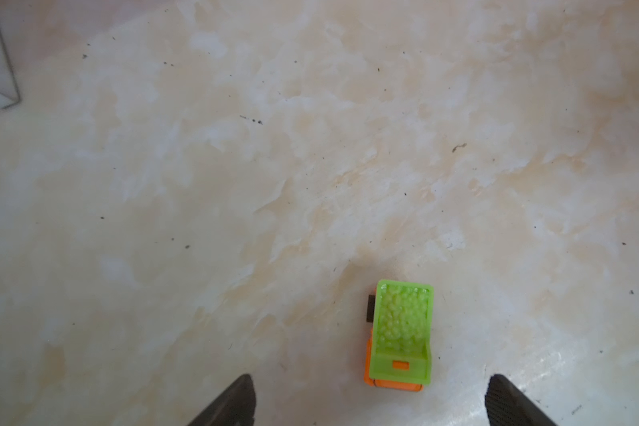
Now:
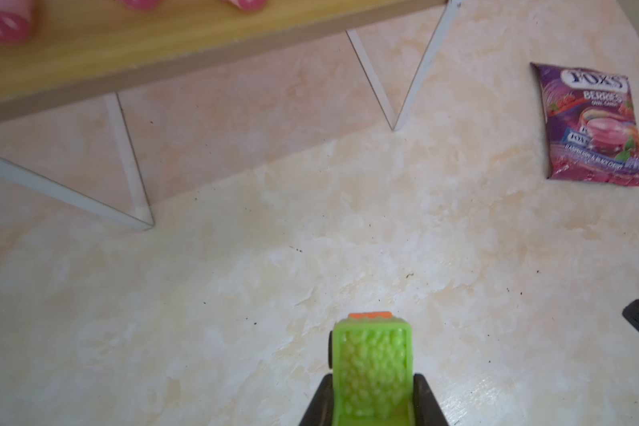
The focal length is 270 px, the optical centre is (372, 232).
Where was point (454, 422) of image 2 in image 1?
[572, 410]
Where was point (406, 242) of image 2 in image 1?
[448, 92]
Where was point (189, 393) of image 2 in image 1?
[79, 369]
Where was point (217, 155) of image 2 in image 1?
out of view
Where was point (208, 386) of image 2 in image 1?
[112, 357]
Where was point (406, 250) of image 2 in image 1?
[449, 106]
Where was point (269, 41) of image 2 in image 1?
out of view
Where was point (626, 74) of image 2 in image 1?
out of view
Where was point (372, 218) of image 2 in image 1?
[383, 57]
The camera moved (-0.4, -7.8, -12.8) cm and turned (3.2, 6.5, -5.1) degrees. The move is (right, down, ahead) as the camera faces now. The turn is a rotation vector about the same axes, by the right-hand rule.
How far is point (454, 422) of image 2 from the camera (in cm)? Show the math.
In image 1: (572, 410)
Lens distortion: small, but non-square pixels can throw off triangulation
Estimated depth ≈ 27.1 cm
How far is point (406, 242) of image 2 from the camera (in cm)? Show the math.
In image 1: (448, 92)
Lens distortion: small, but non-square pixels can throw off triangulation
Estimated depth ≈ 30.3 cm
